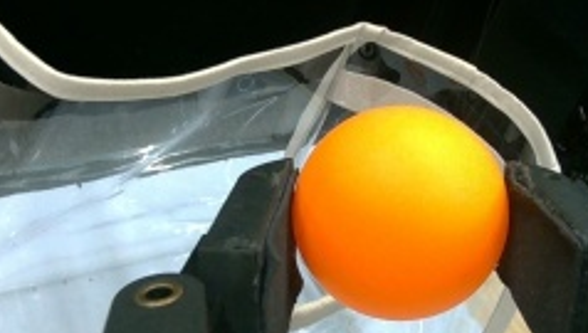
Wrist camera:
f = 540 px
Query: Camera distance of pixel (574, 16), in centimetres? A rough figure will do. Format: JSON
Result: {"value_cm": 131}
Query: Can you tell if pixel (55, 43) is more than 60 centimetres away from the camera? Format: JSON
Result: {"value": true}
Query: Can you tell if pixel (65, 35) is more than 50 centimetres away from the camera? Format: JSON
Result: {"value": true}
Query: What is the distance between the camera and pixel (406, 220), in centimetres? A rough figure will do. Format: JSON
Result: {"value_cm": 8}
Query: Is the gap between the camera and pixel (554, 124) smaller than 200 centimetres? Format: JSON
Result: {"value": true}
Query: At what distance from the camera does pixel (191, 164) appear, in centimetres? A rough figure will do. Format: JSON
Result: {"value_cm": 48}
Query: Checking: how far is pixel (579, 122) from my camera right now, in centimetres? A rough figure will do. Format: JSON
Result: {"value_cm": 159}
